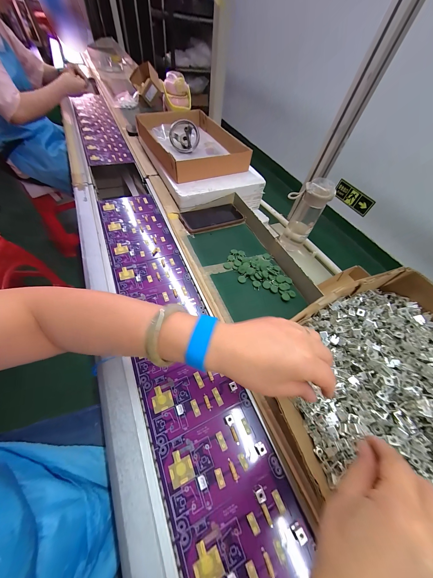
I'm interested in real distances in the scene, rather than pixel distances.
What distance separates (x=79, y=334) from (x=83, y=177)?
0.592 m

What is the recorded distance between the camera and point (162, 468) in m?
0.245

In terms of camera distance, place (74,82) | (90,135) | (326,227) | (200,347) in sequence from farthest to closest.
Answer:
(326,227)
(74,82)
(90,135)
(200,347)

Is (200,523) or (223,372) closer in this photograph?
(223,372)

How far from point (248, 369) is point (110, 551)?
0.412 meters

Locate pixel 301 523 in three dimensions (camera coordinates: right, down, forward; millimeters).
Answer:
(99, 273, 227)

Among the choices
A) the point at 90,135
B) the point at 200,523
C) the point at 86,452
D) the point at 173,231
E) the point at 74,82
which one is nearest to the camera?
the point at 200,523

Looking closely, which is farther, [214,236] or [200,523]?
[214,236]

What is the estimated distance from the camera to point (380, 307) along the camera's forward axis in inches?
11.83

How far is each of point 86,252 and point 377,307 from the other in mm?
560

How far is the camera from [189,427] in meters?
0.271

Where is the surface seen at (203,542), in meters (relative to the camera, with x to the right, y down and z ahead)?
(-0.015, 0.279, 0.215)

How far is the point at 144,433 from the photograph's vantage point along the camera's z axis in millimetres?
256

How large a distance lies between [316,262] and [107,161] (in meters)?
0.823

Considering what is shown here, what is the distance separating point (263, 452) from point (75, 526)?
0.948 feet

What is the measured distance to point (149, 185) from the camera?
625 millimetres

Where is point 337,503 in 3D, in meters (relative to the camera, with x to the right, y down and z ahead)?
(0.099, 0.175, 0.160)

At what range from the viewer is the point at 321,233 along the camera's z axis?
2.010 metres

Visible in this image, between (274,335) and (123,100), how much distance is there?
1.644 metres

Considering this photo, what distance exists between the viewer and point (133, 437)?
250mm

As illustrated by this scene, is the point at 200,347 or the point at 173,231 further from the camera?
the point at 173,231

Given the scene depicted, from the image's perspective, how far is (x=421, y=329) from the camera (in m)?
0.281

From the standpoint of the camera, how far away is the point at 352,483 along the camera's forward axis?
0.167m
